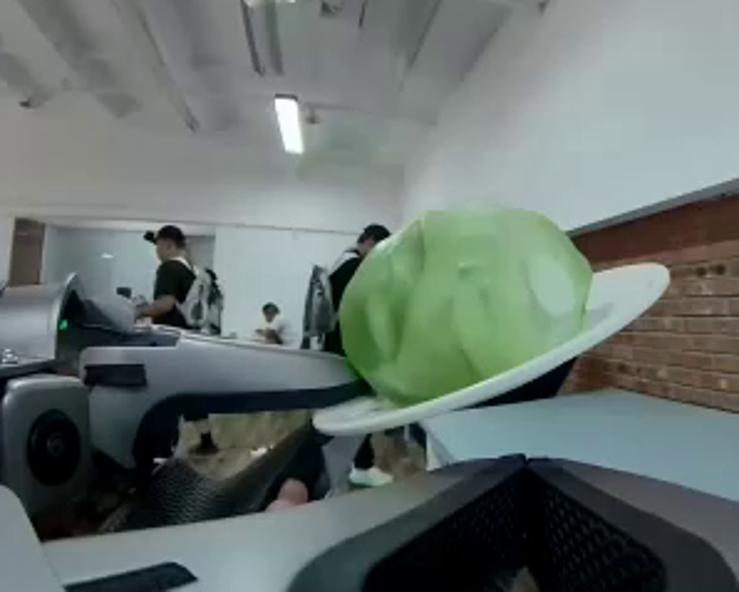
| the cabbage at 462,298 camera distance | 11cm |
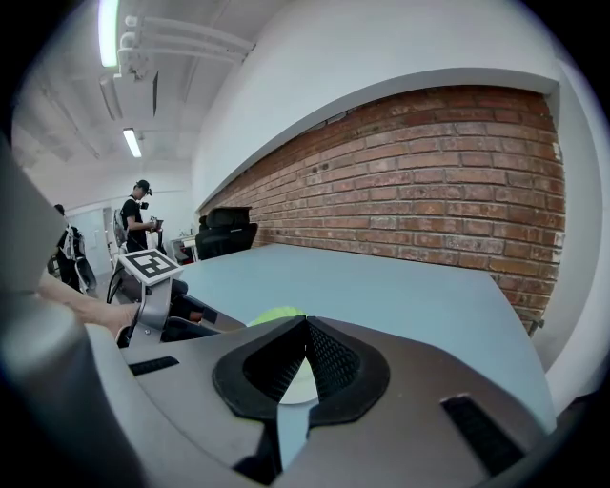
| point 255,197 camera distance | 120cm |
